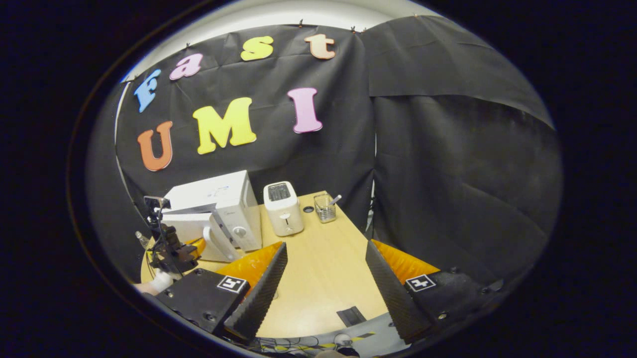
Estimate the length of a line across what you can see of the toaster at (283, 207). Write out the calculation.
Real size: about 12.8 cm
Edge pixels: (267, 213), (299, 203)
Size in the image = sqrt((299 - 267)^2 + (213 - 203)^2) = 34 px
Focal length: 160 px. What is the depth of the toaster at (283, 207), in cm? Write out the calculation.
Distance = focal length * real size / size in the image = 160 * 12.8 / 34 = 60.2 cm
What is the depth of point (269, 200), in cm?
61.0
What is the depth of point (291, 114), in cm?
81.9
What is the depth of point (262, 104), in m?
0.751
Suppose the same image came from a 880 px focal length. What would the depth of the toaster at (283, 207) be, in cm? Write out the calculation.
Distance = focal length * real size / size in the image = 880 * 12.8 / 34 = 331.3 cm
